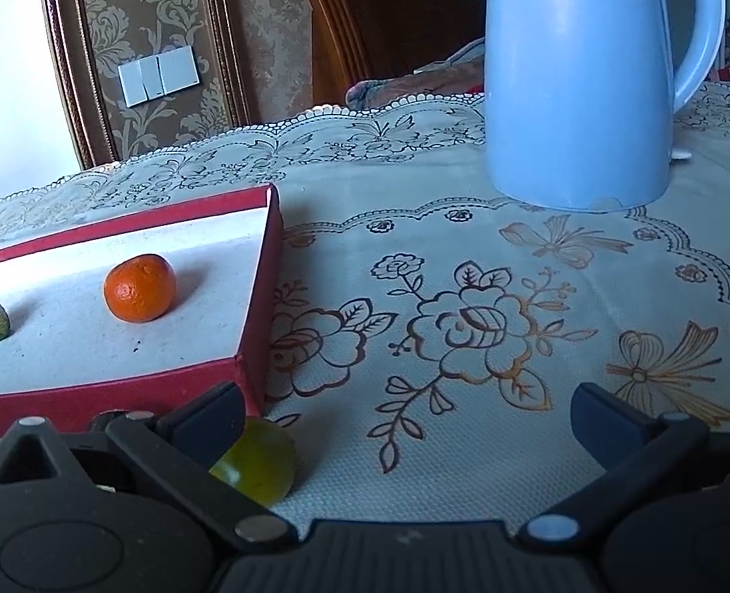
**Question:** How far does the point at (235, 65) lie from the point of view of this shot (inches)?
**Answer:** Maybe 41.5 in.

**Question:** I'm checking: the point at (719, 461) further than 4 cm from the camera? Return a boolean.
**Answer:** True

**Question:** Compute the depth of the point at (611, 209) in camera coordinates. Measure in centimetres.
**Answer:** Its depth is about 31.7 cm.

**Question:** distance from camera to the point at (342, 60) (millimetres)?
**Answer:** 1158 mm or so.

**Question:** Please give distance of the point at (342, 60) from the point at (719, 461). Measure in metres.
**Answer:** Approximately 1.261 m.

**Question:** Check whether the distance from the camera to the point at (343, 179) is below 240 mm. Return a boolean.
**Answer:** False

